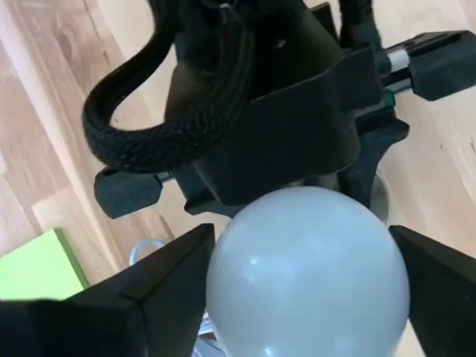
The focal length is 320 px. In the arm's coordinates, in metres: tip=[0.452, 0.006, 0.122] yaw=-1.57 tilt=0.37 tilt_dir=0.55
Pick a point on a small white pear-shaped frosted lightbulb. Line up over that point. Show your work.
Small white pear-shaped frosted lightbulb: pixel (307, 292)
Spot straight below the gripper: (305, 235)
Gap right in the picture ≈ 0.004 m
Gap up in the picture ≈ -0.007 m
Picture right, in the arm's axes = (cos(yaw), sin(yaw)) = (cos(-1.57), sin(-1.57)) = (0.001, -1.000)
Picture up, in the arm's axes = (-sin(yaw), cos(yaw)) = (1.000, 0.001)
Move = gap right · picture right + gap up · picture up = 0.004 · (0.001, -1.000) + (-0.007) · (1.000, 0.001) = (-0.007, -0.004) m
Goal = tip + move = (0.452, 0.006) + (-0.007, -0.004) = (0.445, 0.002) m
Distance to move = √((-0.007)² + (-0.004)²) = 0.008 m
Lined up already (within 0.02 m)? 0.008 < 0.02, so yes
